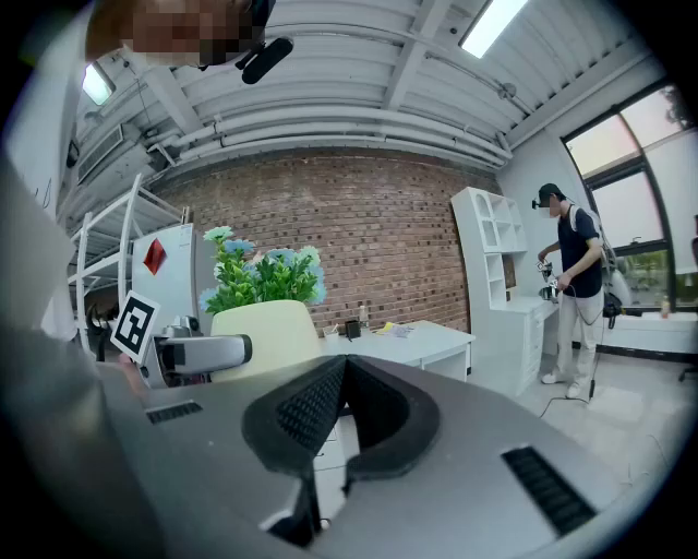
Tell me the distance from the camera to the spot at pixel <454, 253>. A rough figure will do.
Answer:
Depth: 46 cm.
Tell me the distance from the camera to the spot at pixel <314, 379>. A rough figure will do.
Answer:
Depth: 8 cm.
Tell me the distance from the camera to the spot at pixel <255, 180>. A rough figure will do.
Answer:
Depth: 43 cm.
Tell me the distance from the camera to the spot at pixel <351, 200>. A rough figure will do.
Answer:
Depth: 43 cm.
